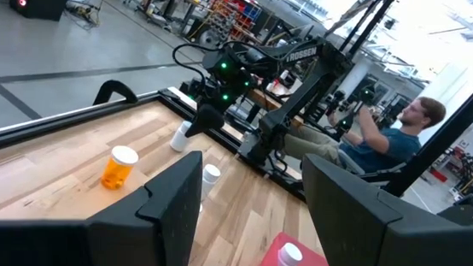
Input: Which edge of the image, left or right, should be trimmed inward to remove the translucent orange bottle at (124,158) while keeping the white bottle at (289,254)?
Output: left
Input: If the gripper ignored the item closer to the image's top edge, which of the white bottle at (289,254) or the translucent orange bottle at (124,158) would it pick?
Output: the white bottle
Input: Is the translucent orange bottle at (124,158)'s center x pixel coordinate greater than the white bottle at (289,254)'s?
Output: no
